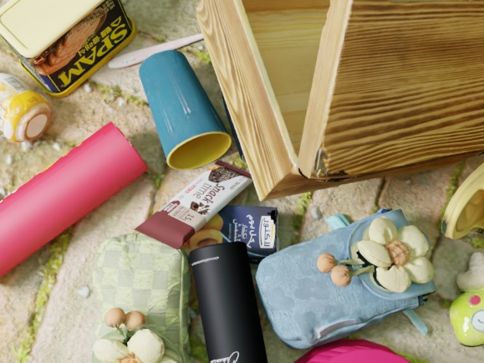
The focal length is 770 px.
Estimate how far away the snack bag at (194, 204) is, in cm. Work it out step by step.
Endpoints: (156, 239), (240, 168)
Real size ≈ 12.2 cm
Apparent size = √((240 - 156)² + (239 - 168)²) = 110 px
Depth = focal length × real size / apparent size = 770 × 12.2 / 110 = 85.4 cm
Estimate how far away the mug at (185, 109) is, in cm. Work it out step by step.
Endpoints: (165, 50), (202, 166)
Real size ≈ 14.1 cm
Apparent size = √((202 - 165)² + (166 - 50)²) = 122 px
Depth = focal length × real size / apparent size = 770 × 14.1 / 122 = 89.0 cm
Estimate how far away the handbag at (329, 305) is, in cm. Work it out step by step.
Endpoints: (282, 341), (431, 280)
Real size ≈ 17.5 cm
Apparent size = √((431 - 282)² + (341 - 280)²) = 161 px
Depth = focal length × real size / apparent size = 770 × 17.5 / 161 = 83.7 cm
